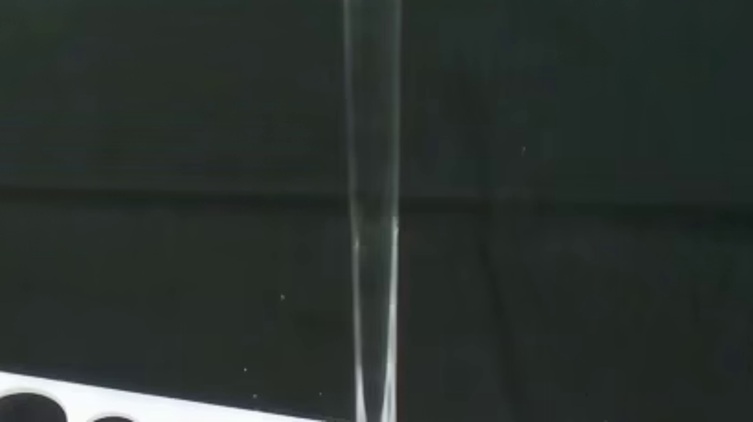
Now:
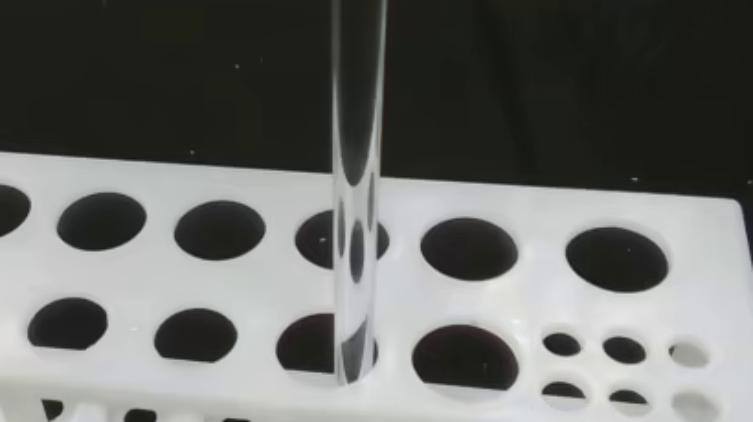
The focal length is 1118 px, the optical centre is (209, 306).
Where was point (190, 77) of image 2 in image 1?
[244, 304]
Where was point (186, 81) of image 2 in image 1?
[241, 307]
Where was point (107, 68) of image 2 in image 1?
[176, 291]
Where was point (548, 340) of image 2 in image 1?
out of view
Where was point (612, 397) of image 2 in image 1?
out of view
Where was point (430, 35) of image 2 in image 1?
[443, 283]
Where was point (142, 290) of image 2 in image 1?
out of view
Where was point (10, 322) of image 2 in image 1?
out of view
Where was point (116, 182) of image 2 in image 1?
out of view
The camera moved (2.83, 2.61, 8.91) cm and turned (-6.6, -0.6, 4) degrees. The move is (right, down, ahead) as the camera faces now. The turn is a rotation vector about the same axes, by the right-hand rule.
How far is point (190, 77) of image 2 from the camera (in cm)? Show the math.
Same point in image 1: (244, 304)
Lens distortion: small
Without the rotation = (244, 304) rotated by (6.6, 0.6, -4) degrees = (251, 172)
Disparity in y = 172 - 77 = 95 px
Pixels from centre = 172 - 306 = -134 px
Depth = (focal length · move down - pixels from centre · move ahead) / disparity = (1118 · 2.61 - (-134) · 8.91) / 95 = (2917.98 - (-1193.94)) / 95 = 4111.92 / 95 = 43.3 cm
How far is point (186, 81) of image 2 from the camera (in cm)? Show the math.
Same point in image 1: (241, 307)
Lens distortion: small
Without the rotation = (241, 307) rotated by (6.6, 0.6, -4) degrees = (248, 175)
Disparity in y = 175 - 81 = 94 px
Pixels from centre = 175 - 306 = -131 px
Depth = (focal length · move down - pixels from centre · move ahead) / disparity = (1118 · 2.61 - (-131) · 8.91) / 94 = (2917.98 - (-1167.21)) / 94 = 4085.19 / 94 = 43.5 cm
